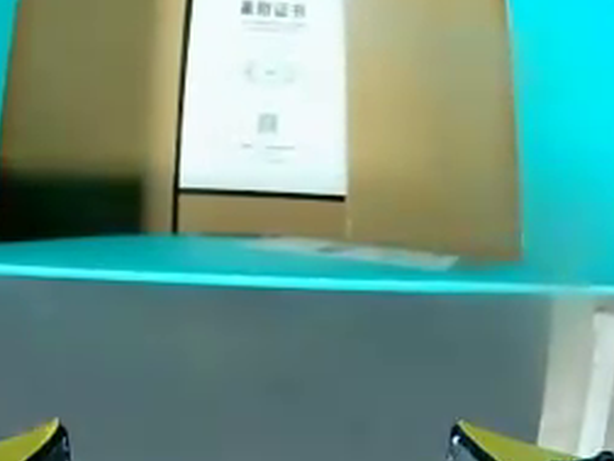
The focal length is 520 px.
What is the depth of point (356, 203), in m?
0.343
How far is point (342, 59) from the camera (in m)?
0.346
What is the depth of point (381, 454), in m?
0.355
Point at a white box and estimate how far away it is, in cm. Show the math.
Location: (264, 120)
Opposite edges: (184, 81), (345, 88)
Size in the image = √((345 - 184)² + (88 - 81)²) = 161 px
True size ≈ 11.3 cm
Distance = focal length · true size / size in the image = 520 · 11.3 / 161 = 36.5 cm
